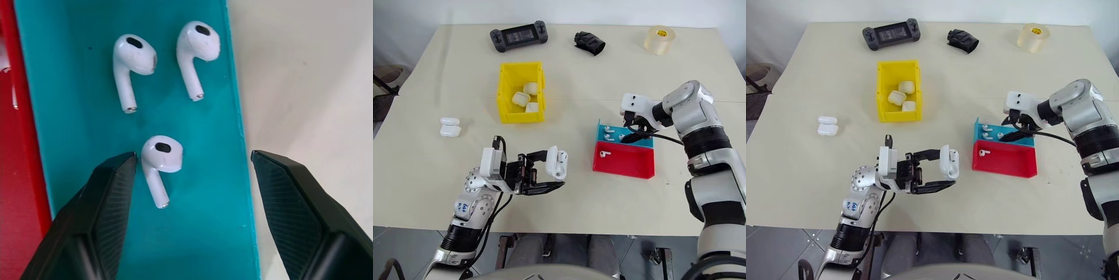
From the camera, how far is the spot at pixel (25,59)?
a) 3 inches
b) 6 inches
a
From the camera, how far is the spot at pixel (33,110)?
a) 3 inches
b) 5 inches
a
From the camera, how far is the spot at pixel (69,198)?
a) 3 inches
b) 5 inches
a
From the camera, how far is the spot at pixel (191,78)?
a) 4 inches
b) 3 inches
a
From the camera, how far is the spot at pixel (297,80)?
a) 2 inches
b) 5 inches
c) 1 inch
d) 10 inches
b
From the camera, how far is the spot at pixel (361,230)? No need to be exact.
2 inches
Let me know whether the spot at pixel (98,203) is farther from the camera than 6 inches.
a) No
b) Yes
a
